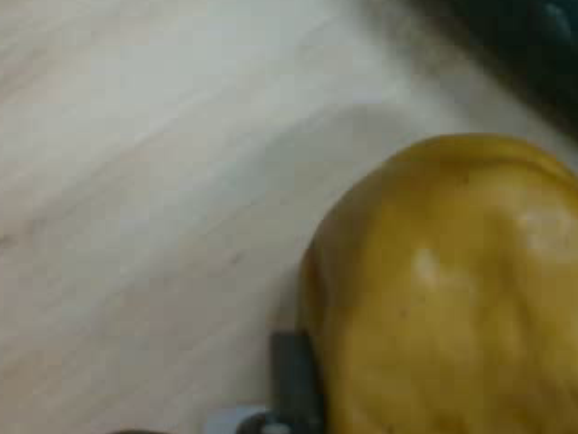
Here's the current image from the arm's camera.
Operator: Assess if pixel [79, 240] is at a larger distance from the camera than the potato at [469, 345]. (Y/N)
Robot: Y
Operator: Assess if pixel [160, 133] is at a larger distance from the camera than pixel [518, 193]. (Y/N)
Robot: Y
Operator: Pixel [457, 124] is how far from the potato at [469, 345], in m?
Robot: It's about 0.084 meters.
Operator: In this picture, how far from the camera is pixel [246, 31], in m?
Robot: Close to 0.236 meters.
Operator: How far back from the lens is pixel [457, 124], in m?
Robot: Approximately 0.236 meters.
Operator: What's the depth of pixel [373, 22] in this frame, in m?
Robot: Roughly 0.238 meters from the viewpoint.
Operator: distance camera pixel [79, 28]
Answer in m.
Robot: Maybe 0.233 meters.
